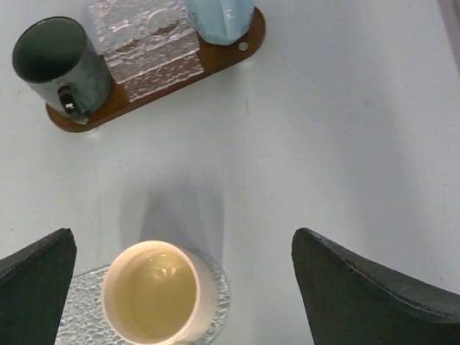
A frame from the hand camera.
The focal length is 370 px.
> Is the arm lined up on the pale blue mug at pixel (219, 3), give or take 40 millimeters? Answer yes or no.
No
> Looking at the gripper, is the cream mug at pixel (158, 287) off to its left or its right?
left
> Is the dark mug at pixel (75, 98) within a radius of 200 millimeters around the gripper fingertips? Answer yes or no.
No
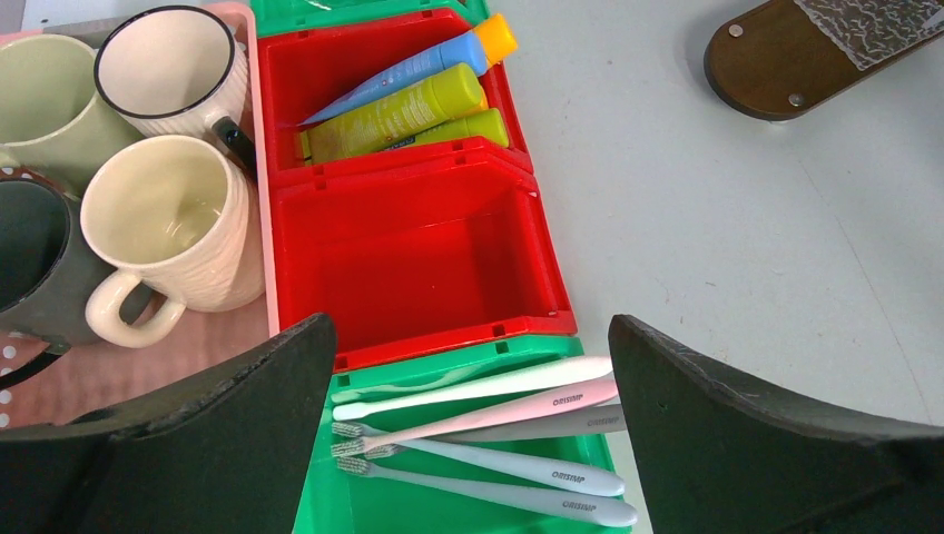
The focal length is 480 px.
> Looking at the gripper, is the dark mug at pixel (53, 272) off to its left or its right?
left
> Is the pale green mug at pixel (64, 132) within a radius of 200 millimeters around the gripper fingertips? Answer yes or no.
No
